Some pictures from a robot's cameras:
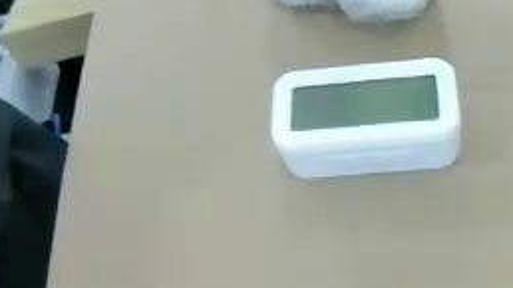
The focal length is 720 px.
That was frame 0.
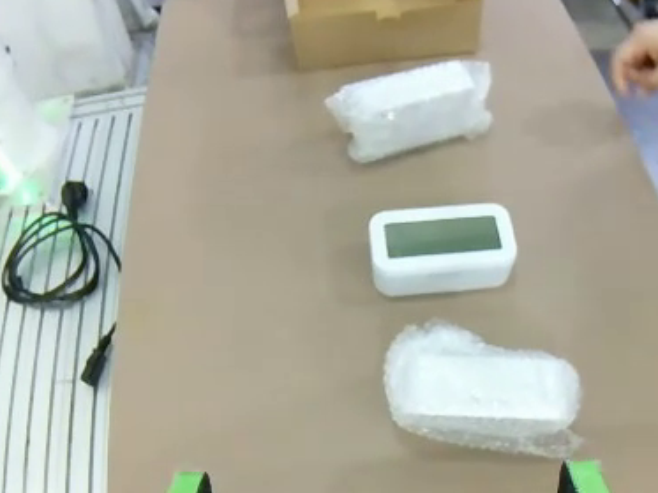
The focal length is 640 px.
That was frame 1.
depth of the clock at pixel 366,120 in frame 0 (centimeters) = 51.5
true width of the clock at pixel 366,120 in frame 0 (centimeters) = 8.2
